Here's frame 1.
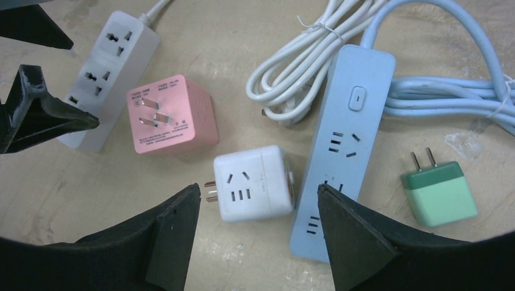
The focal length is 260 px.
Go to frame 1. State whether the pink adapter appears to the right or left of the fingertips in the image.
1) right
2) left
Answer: 2
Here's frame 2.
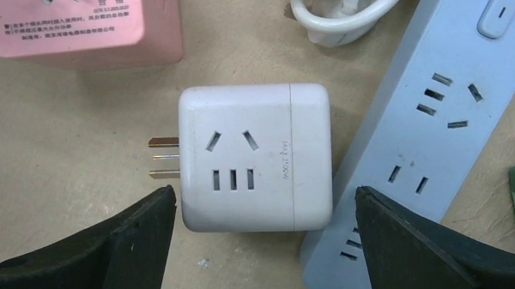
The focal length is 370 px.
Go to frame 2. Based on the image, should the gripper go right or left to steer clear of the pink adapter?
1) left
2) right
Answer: 2
